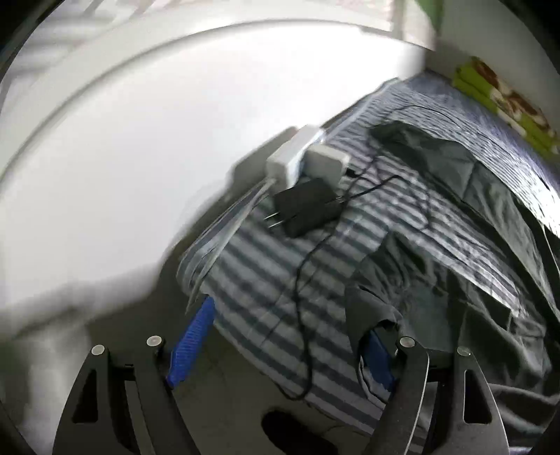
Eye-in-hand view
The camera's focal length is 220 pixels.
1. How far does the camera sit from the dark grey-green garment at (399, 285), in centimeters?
20.0 cm
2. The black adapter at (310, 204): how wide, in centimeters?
7.1 cm
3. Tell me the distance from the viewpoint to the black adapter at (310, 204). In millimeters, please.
231 mm
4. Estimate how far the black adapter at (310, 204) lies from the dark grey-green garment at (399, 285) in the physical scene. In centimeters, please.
13.2 cm
